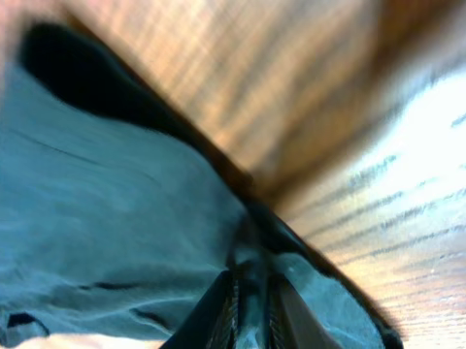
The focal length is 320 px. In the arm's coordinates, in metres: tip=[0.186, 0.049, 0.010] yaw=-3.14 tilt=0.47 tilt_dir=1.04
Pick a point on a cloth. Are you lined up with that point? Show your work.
Cloth: at (94, 223)
Where the gripper would land: (261, 245)
Offset right in the image ~ -0.071 m
Offset up in the image ~ -0.017 m (measured in the arm's xy plane; from this camera angle, the point appears above the landing spot)
Image right, in the arm's axes = (cos(yaw), sin(yaw)) = (cos(-3.14), sin(-3.14)) = (-1.000, -0.002)
Image up, in the arm's axes = (-sin(yaw), cos(yaw)) = (0.002, -1.000)
Move = offset right * image right + offset up * image up = -0.071 * (-1.000, -0.002) + (-0.017) * (0.002, -1.000) = (0.071, 0.017) m
New position = tip + move = (0.186, 0.049) + (0.071, 0.017) = (0.257, 0.066) m
Length of the move = sqrt(0.071**2 + 0.017**2) = 0.073 m
Lined up (within 0.02 m)? 0.073 >= 0.02, so no
